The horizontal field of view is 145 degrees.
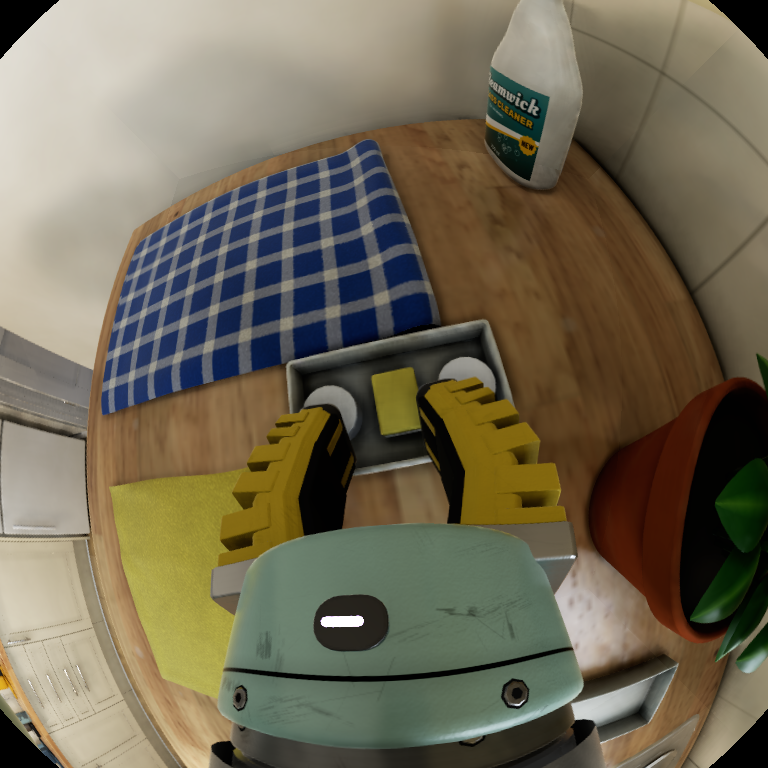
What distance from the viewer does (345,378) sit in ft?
0.604

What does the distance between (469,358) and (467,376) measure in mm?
10

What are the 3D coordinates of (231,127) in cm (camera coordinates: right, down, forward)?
(-19.5, -32.9, 25.4)

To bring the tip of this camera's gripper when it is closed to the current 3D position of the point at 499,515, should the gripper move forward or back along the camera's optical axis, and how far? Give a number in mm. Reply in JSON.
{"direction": "back", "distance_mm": 59}

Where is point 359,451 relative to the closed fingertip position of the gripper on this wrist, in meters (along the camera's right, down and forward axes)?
(-0.014, 0.017, 0.054)

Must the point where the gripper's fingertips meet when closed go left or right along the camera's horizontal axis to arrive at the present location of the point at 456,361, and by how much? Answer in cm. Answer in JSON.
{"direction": "right", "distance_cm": 3.9}

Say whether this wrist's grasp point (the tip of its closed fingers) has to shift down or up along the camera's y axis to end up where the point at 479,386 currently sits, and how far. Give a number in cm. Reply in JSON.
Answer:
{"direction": "up", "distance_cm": 2.1}

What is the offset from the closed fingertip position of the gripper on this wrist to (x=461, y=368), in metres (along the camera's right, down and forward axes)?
(0.041, -0.030, 0.043)

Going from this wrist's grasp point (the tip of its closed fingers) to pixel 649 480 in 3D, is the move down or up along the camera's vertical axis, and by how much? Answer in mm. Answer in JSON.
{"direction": "down", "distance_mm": 17}

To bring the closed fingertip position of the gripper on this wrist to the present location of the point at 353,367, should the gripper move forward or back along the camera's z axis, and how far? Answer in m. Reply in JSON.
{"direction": "forward", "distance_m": 0.069}

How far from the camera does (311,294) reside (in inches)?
8.05

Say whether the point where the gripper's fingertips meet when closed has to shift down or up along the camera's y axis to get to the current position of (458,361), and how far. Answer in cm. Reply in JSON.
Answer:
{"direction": "up", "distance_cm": 3.4}

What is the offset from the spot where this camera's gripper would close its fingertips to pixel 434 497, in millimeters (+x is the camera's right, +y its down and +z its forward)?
(28, 42, 45)

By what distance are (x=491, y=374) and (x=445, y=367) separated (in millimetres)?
25

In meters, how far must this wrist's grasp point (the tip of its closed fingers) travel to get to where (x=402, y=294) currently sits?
0.105

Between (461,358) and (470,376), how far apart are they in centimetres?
1.1

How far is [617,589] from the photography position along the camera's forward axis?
123 mm

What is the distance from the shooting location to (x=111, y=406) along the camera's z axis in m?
0.207

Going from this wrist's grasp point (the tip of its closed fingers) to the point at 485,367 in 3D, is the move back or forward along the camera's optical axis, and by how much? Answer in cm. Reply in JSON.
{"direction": "forward", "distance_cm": 4.1}

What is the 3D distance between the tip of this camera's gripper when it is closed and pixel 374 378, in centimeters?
5.5
